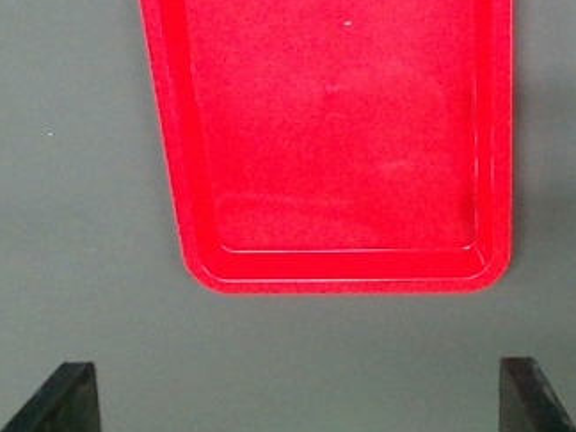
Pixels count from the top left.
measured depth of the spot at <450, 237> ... 55.3 centimetres
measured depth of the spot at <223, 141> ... 55.5 centimetres
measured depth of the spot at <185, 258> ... 58.4 centimetres
